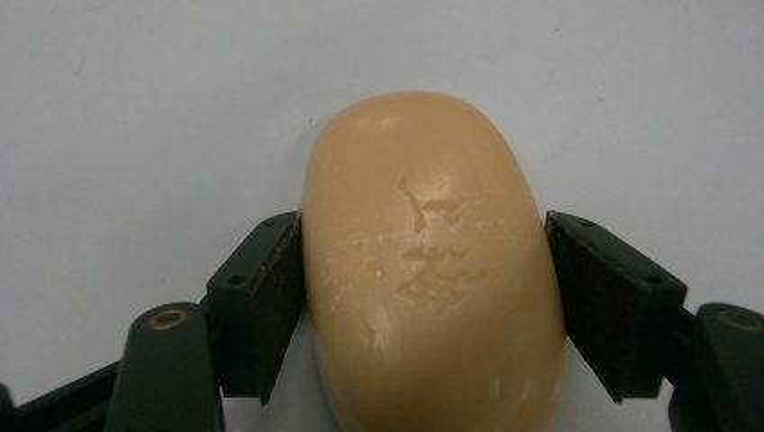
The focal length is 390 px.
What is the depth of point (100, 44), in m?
0.132
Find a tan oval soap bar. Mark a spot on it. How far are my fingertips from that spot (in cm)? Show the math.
Where the fingertips would meet: pixel (415, 242), depth ≈ 11.4 cm
Tan oval soap bar: pixel (433, 296), depth ≈ 7.2 cm
Forward = object depth - fingertip depth = 7.2 - 11.4 = -4.2 cm
Right of the fingertips ≈ 0.0 cm
Down from the fingertips ≈ 0.7 cm
Straight-line distance = √(forward² + right² + down²) = √((-4.2)² + 0.0² + 0.7²) = 4.3 cm
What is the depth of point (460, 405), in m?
0.068
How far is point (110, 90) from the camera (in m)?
0.126
